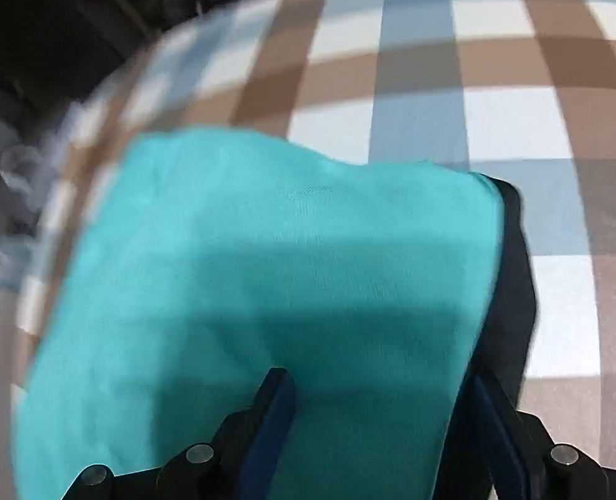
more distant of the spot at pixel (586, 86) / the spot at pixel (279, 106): The spot at pixel (279, 106).
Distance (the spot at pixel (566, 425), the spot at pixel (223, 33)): 20.2 in.
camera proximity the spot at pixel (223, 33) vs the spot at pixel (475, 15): The spot at pixel (475, 15).
